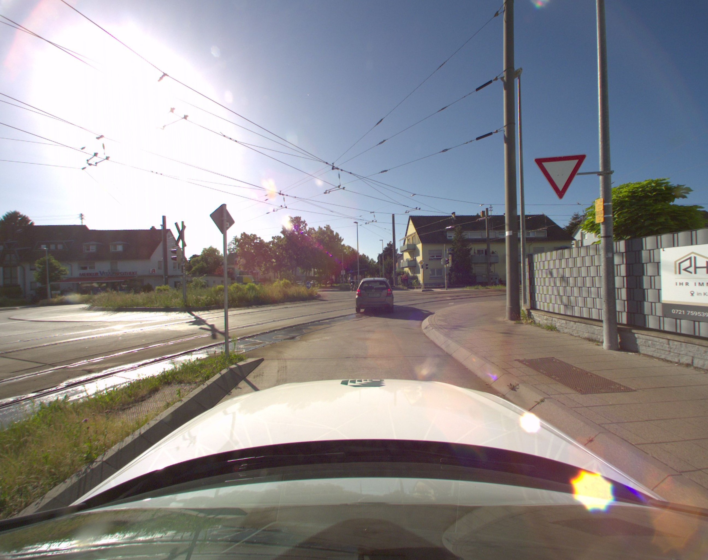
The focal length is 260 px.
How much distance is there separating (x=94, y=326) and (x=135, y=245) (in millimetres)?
40900

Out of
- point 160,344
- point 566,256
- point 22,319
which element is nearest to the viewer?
point 566,256

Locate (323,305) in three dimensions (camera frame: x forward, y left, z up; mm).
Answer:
(14792, 1959, -1508)

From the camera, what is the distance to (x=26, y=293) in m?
38.5

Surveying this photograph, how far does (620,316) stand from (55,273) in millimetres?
47395

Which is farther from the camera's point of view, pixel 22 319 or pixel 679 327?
pixel 22 319

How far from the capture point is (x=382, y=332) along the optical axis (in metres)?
7.44

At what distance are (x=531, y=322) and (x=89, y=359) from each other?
33.2 ft

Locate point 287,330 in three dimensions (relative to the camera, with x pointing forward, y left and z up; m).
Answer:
(7.96, 2.16, -1.56)

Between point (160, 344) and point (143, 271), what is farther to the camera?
point (143, 271)

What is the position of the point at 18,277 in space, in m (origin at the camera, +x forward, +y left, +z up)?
(37.84, 48.57, 0.07)

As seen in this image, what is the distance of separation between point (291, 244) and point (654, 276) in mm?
46895

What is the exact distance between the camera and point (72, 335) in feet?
26.5

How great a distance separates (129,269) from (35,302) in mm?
11019

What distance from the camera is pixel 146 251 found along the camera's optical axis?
40.3m

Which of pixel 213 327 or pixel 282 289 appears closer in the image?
pixel 213 327

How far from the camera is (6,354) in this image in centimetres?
599

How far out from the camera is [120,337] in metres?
7.61

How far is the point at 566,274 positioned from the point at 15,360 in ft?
38.5

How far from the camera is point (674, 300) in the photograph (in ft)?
12.4

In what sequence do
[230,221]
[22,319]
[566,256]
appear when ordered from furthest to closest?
[22,319] → [566,256] → [230,221]

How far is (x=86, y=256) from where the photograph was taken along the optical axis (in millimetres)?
39079

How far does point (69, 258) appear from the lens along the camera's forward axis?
127 ft
